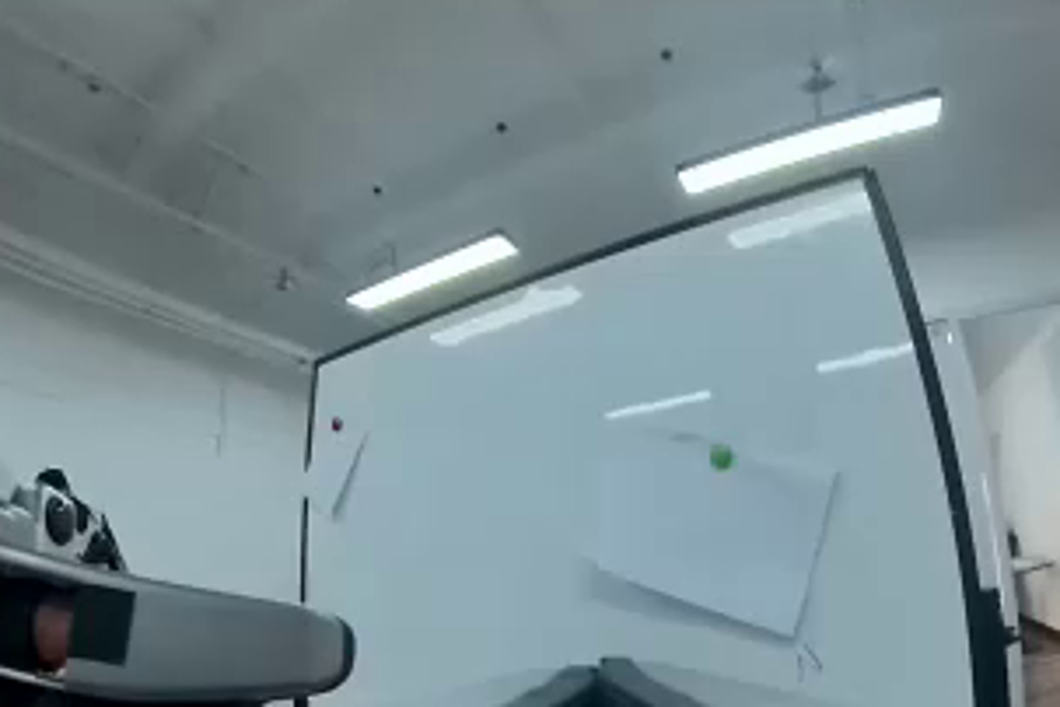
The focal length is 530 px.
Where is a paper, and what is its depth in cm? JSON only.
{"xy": [715, 533], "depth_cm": 64.2}
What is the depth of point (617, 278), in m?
0.80
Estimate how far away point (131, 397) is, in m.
2.69
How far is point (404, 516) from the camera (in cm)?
88.5
